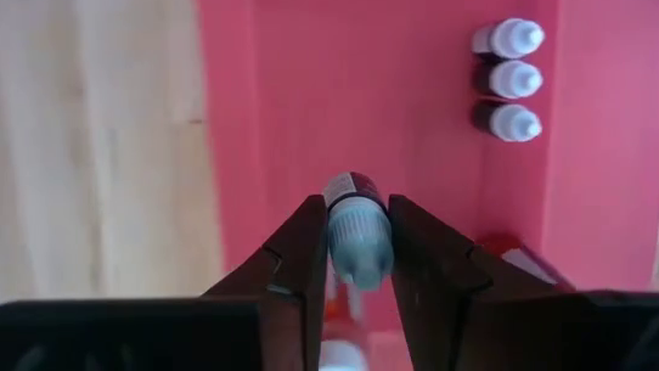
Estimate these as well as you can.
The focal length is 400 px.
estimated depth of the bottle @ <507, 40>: 0.176 m
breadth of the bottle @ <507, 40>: 0.017 m
